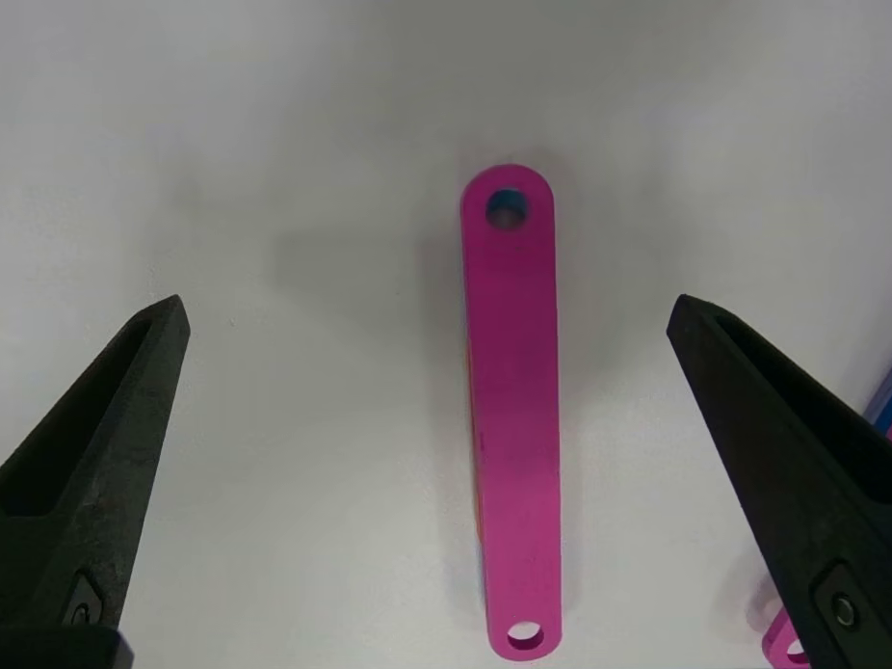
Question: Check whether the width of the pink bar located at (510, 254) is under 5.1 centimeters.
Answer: Yes

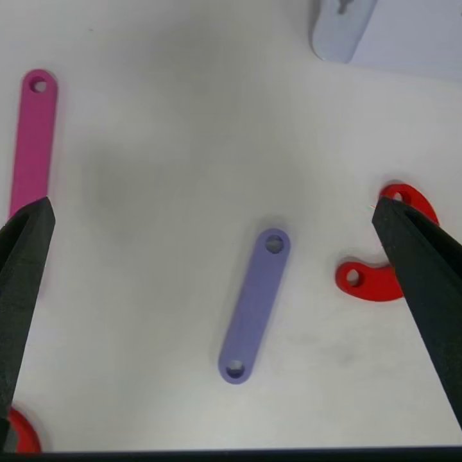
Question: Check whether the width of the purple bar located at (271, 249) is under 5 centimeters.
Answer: Yes

